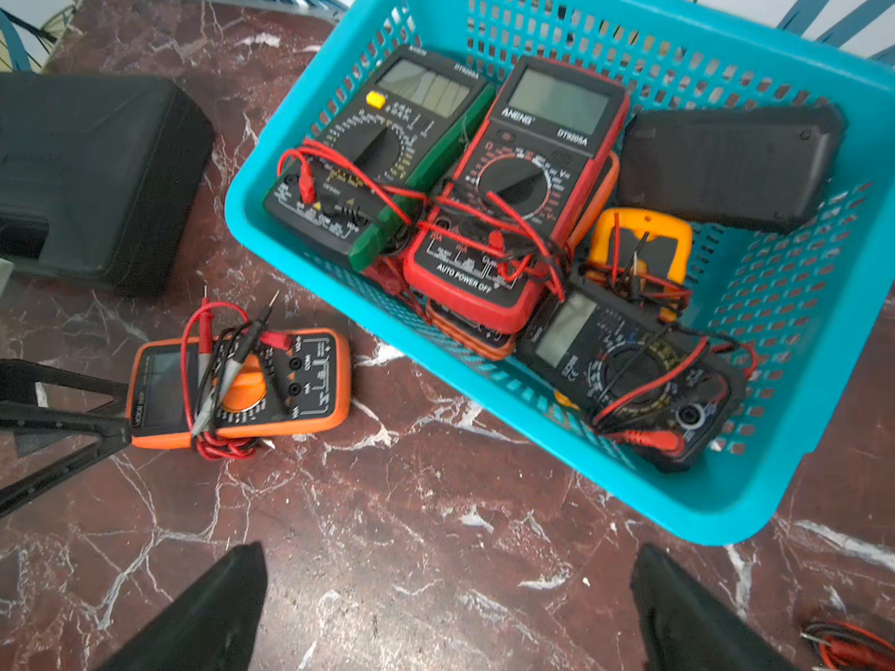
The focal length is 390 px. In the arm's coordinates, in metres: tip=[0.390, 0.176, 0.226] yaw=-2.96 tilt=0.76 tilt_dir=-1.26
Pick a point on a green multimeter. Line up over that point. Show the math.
Green multimeter: pixel (411, 119)
Spot straight below the gripper: (478, 496)
Offset right in the image ~ -0.036 m
Offset up in the image ~ 0.231 m
Image right, in the arm's axes = (cos(yaw), sin(yaw)) = (cos(-2.96), sin(-2.96)) = (-0.984, -0.181)
Image up, in the arm's axes = (-sin(yaw), cos(yaw)) = (0.181, -0.984)
Move = offset right * image right + offset up * image up = -0.036 * (-0.984, -0.181) + 0.231 * (0.181, -0.984) = (0.077, -0.221) m
Goal = tip + move = (0.390, 0.176) + (0.077, -0.221) = (0.467, -0.045) m
Length of the move = sqrt(0.077**2 + (-0.221)**2) = 0.234 m
Lined up before the move (within 0.02 m)? 0.234 >= 0.02, so no
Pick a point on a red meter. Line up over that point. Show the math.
Red meter: pixel (538, 152)
Spot straight below the gripper: (478, 496)
Offset right in the image ~ 0.048 m
Offset up in the image ~ 0.209 m
Image right, in the arm's axes = (cos(yaw), sin(yaw)) = (cos(-2.96), sin(-2.96)) = (-0.984, -0.181)
Image up, in the arm's axes = (-sin(yaw), cos(yaw)) = (0.181, -0.984)
Move = offset right * image right + offset up * image up = 0.048 * (-0.984, -0.181) + 0.209 * (0.181, -0.984) = (-0.009, -0.214) m
Goal = tip + move = (0.390, 0.176) + (-0.009, -0.214) = (0.381, -0.038) m
Length of the move = sqrt((-0.009)**2 + (-0.214)**2) = 0.214 m
Lined up before the move (within 0.02 m)? 0.214 >= 0.02, so no
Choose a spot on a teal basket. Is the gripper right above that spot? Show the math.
Teal basket: pixel (792, 292)
Spot straight below the gripper: (478, 496)
Offset right in the image ~ 0.188 m
Offset up in the image ~ 0.112 m
Image right, in the arm's axes = (cos(yaw), sin(yaw)) = (cos(-2.96), sin(-2.96)) = (-0.984, -0.181)
Image up, in the arm's axes = (-sin(yaw), cos(yaw)) = (0.181, -0.984)
Move = offset right * image right + offset up * image up = 0.188 * (-0.984, -0.181) + 0.112 * (0.181, -0.984) = (-0.165, -0.144) m
Goal = tip + move = (0.390, 0.176) + (-0.165, -0.144) = (0.225, 0.032) m
Length of the move = sqrt((-0.165)**2 + (-0.144)**2) = 0.219 m
Lined up (within 0.02 m)? 0.219 >= 0.02, so no
